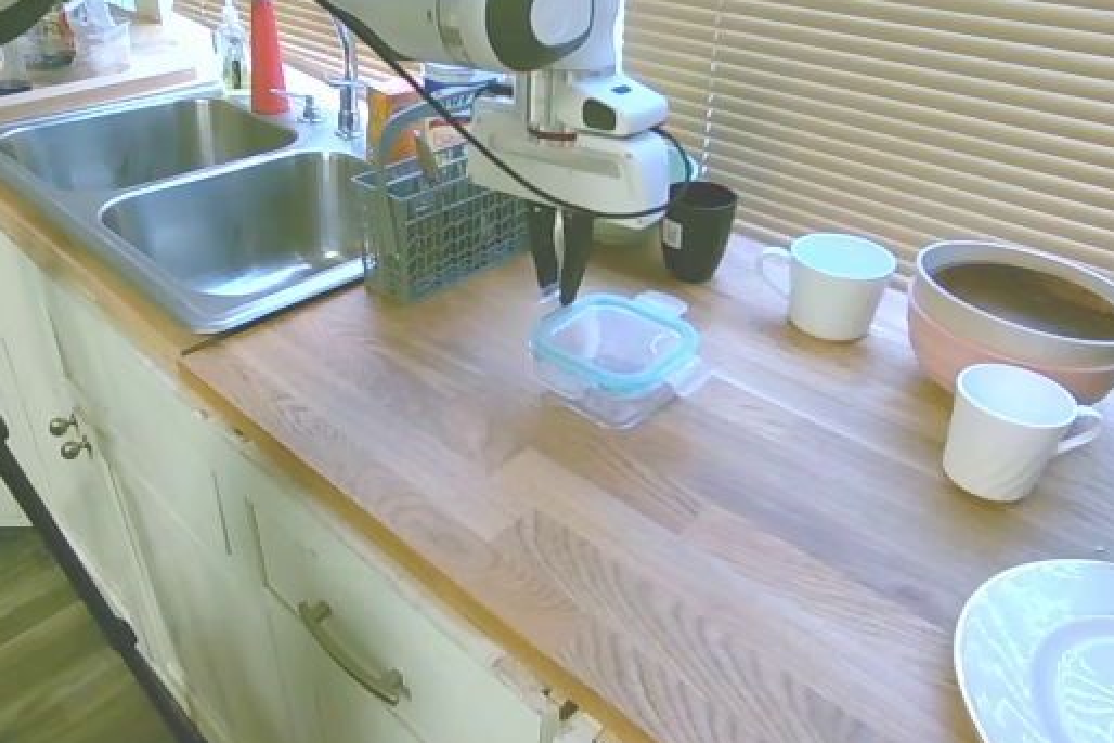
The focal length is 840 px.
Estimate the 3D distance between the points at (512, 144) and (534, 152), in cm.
2.6
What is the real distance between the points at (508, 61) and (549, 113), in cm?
9.6
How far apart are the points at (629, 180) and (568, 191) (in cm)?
6.6
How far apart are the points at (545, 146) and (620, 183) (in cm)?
8.4
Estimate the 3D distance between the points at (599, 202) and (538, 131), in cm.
8.0
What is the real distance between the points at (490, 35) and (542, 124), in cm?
13.9
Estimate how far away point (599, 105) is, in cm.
66.2
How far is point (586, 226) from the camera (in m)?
0.761
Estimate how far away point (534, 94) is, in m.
0.688
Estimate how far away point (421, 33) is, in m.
0.624
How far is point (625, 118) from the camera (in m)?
0.653
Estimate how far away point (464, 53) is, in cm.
61.2
